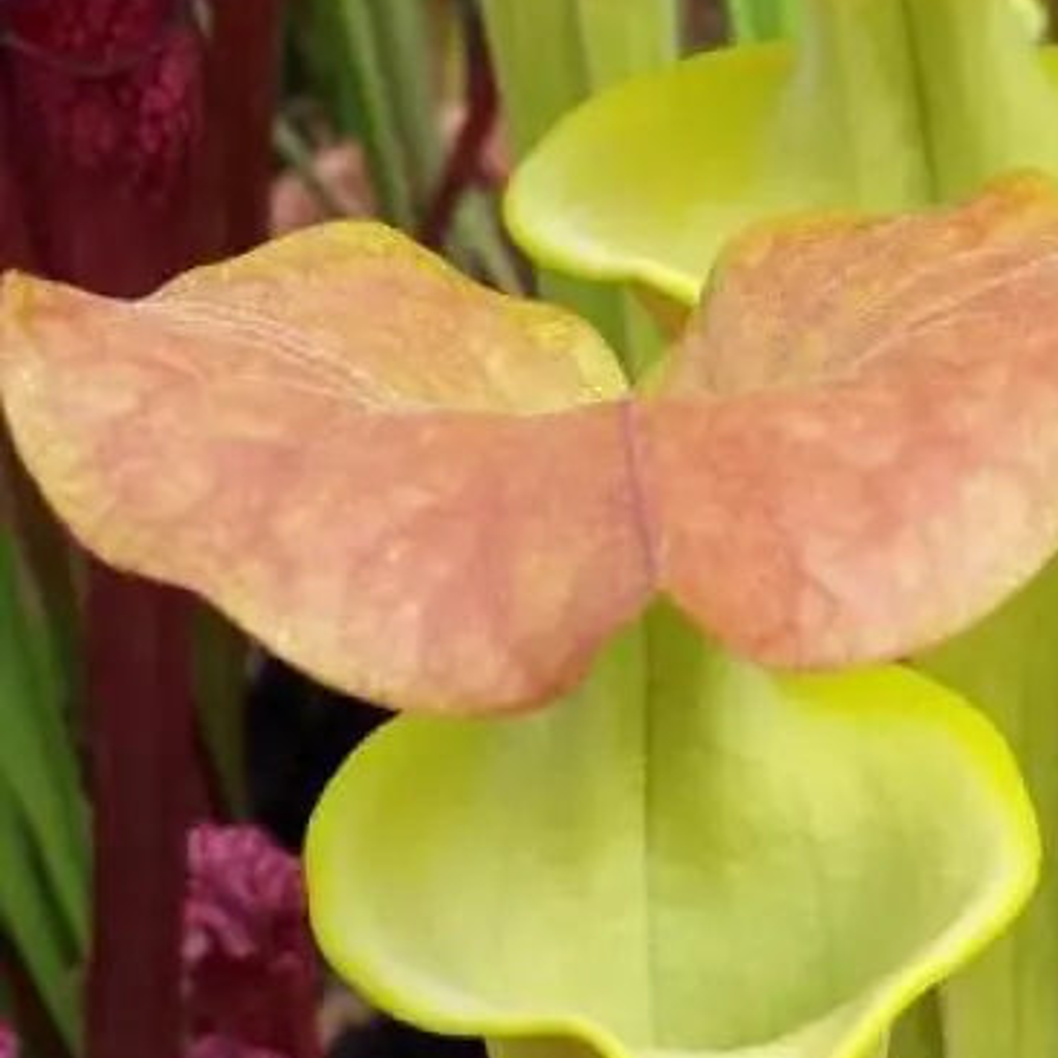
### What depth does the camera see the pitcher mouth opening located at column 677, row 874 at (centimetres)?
45

